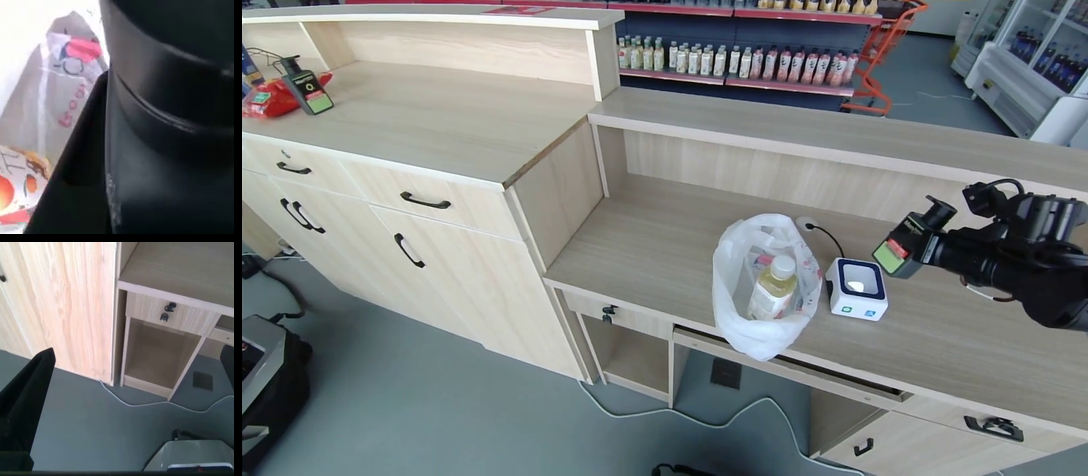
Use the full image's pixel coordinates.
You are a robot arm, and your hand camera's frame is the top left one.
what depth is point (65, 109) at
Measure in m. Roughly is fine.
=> 0.38 meters
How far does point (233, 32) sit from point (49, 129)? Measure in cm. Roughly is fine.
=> 35 centimeters
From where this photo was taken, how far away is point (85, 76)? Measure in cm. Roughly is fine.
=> 38 centimeters
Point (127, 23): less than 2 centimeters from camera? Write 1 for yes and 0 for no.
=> 0
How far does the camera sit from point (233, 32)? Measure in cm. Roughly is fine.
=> 4 centimeters
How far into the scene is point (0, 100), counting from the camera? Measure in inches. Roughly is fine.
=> 15 inches
